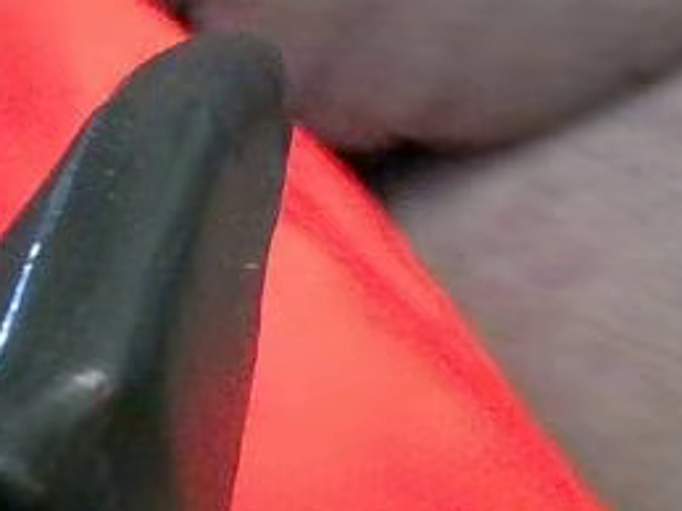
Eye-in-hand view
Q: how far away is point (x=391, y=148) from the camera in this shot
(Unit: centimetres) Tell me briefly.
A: 25.9 cm.
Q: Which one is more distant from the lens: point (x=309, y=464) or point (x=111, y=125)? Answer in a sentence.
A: Point (x=309, y=464) sits farther back.
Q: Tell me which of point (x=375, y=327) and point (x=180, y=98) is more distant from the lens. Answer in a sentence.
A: My answer is point (x=375, y=327).
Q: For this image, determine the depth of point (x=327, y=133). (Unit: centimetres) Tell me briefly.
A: About 25.0 cm.
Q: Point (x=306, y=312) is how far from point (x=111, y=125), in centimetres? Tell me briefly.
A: Best guess: 11.7 cm.
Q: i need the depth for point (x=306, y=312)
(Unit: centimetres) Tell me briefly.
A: About 19.0 cm from the camera.
